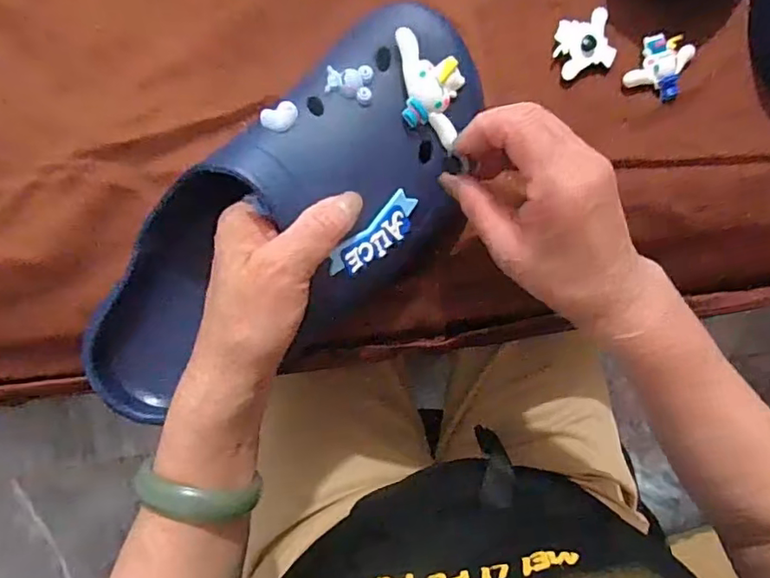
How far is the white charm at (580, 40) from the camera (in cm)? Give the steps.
Edges: (551, 56), (608, 38)
Physical size ≈ 4.1 cm
Size in the image = √((608 − 551)² + (56 − 38)²) = 60 px
Focal length ≈ 560 px
Depth = focal length × physical size ÷ size in the image = 560 × 4.1 ÷ 60 = 38.3 cm
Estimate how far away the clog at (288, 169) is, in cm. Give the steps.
Edges: (98, 394), (475, 69)
Physical size ≈ 28.6 cm
Size in the image = √((475 − 98)² + (394 − 69)²) = 498 px
Depth = focal length × physical size ÷ size in the image = 560 × 28.6 ÷ 498 = 32.2 cm
